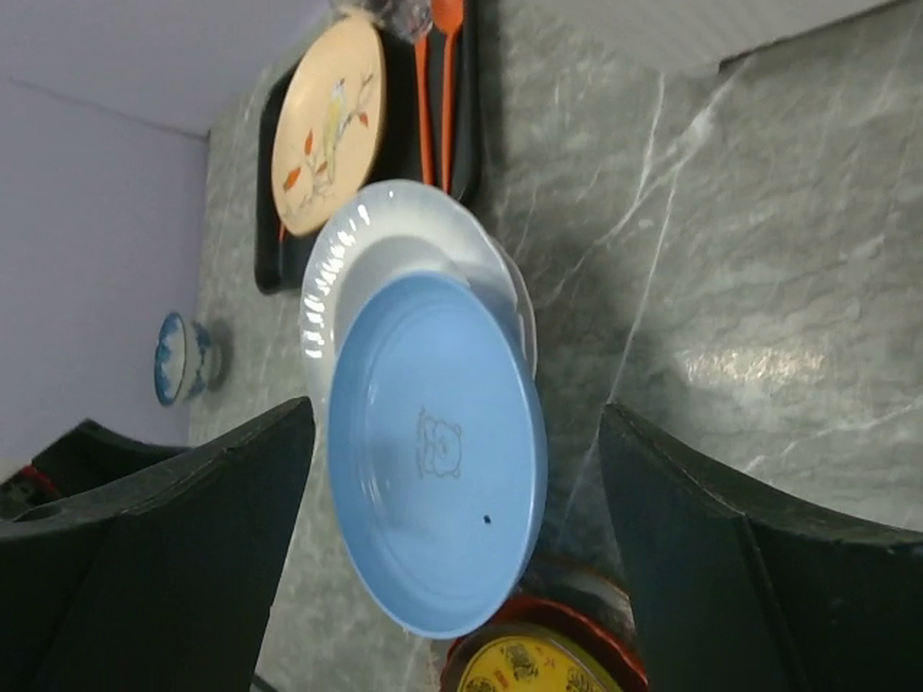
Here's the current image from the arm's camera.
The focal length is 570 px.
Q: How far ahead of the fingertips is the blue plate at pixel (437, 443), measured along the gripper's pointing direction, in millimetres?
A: 87
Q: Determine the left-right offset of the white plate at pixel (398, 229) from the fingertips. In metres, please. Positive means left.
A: +0.042
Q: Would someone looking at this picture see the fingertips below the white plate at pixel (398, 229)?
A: yes
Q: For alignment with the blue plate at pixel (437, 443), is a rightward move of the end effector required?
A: no
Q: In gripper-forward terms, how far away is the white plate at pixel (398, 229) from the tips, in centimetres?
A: 19.4
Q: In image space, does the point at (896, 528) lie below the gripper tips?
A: yes
